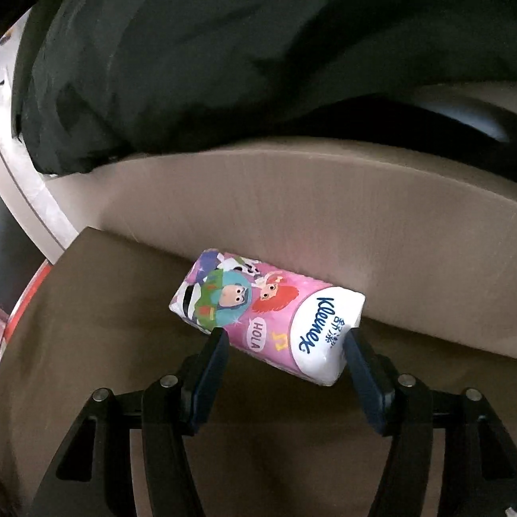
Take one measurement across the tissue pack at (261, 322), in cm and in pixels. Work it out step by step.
True size ≈ 5.0 cm
Endpoints: (250, 355), (280, 268)
Size in pixels = √((280 − 250)² + (355 − 268)²) = 92 px
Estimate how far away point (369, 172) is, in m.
0.07
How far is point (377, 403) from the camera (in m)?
0.07
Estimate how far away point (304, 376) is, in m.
0.11
